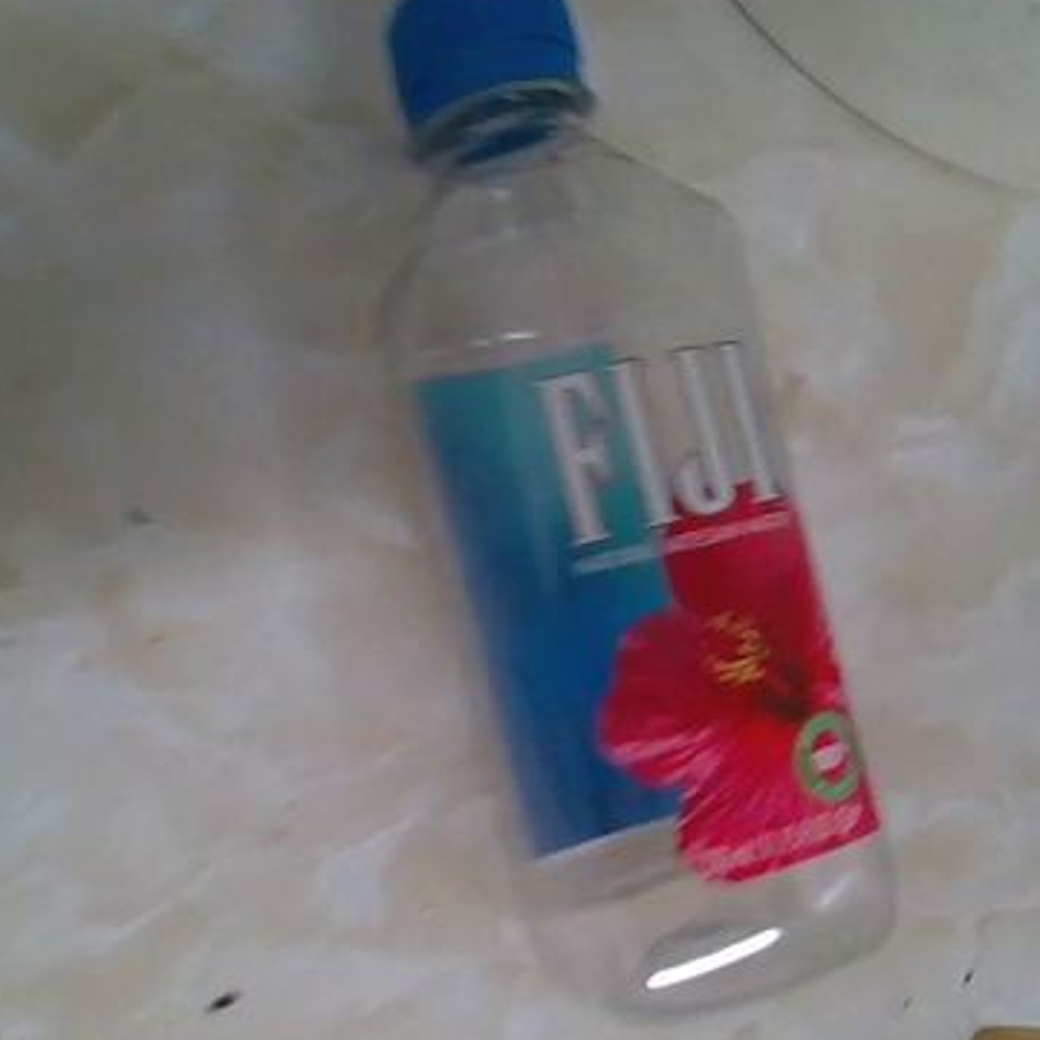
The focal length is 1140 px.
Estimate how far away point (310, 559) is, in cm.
20.4
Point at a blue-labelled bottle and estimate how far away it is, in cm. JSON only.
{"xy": [567, 325], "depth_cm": 16.5}
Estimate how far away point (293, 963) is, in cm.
20.1
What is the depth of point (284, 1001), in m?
0.200
